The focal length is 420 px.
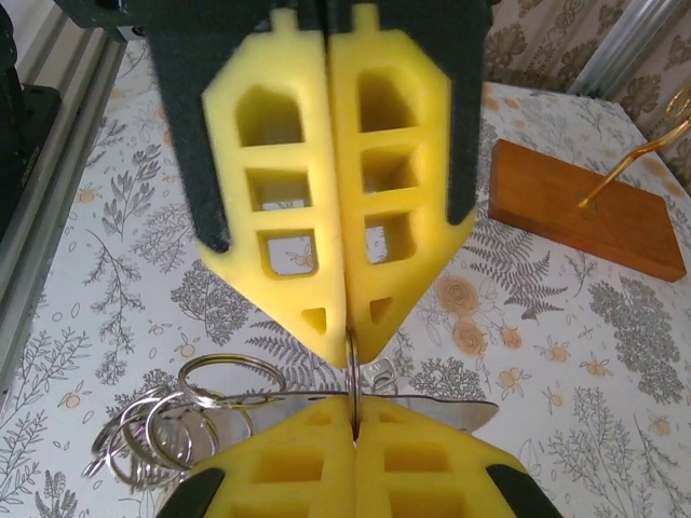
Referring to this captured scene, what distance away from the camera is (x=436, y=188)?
76 millimetres

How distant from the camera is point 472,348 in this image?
34.3 cm

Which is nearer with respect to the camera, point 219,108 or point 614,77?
point 219,108

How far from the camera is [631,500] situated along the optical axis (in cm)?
29.9

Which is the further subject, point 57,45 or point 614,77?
point 614,77

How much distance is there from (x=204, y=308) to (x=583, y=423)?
1.001 ft

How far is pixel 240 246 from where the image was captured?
0.074m

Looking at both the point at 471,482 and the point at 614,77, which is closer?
the point at 471,482

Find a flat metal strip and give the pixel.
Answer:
(432, 406)

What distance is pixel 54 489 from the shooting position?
23.2 centimetres

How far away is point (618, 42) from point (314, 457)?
0.815 meters

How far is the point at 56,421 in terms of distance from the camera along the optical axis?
0.251 meters

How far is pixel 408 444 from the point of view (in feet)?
0.233

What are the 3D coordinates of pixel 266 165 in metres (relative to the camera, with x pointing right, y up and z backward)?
(-0.014, 0.015, -0.070)

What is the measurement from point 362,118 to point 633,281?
461 millimetres

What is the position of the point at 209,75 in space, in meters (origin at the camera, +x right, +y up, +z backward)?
(-0.021, 0.028, -0.064)

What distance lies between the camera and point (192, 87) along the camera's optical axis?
0.212 feet

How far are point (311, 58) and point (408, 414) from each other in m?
0.065
